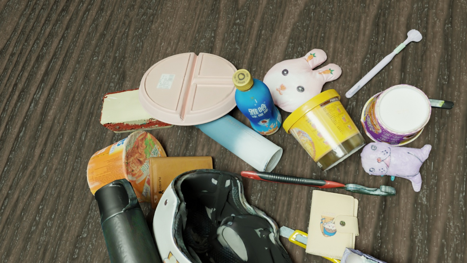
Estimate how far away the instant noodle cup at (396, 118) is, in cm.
59.0
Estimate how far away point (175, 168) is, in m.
0.664
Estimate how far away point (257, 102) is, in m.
0.585
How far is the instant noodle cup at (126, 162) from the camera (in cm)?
70.1
